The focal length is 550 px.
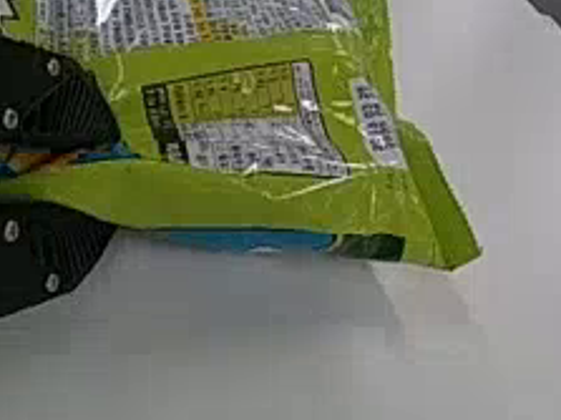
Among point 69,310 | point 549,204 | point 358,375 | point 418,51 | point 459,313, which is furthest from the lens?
point 418,51

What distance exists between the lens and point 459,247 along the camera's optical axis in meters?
0.245

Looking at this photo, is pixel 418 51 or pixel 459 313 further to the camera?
pixel 418 51

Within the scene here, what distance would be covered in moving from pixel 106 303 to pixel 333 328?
86 millimetres

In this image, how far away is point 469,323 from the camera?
9.75 inches

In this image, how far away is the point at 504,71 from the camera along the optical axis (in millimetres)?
419

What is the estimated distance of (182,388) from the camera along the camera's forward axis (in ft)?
0.597

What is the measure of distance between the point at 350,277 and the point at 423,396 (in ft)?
0.178

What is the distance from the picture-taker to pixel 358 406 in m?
0.203

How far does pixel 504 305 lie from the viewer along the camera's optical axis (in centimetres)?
26.3

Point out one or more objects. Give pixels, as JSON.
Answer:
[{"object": "green bag", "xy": [232, 116]}]

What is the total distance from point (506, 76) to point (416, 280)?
241 mm

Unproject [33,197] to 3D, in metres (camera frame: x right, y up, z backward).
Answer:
(-0.078, 0.004, -0.173)

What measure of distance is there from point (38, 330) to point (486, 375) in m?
0.176

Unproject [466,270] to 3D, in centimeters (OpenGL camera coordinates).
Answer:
(9.1, -2.9, -26.7)

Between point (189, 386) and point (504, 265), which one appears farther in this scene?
point (504, 265)

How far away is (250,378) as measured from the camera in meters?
0.193

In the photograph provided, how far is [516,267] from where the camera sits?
28.3 centimetres
